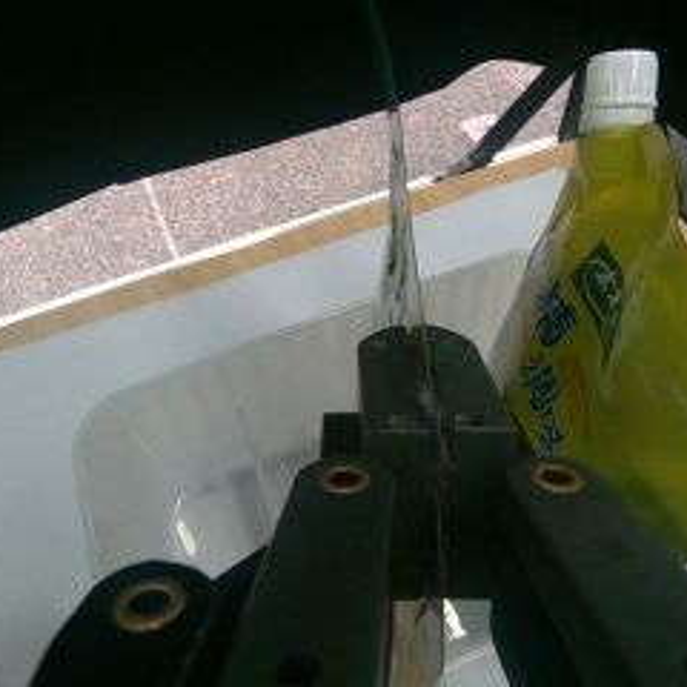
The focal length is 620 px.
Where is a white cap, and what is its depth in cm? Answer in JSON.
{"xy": [622, 72], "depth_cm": 17.6}
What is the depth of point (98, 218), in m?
1.392
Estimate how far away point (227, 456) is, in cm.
32.1
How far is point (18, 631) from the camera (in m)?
0.293
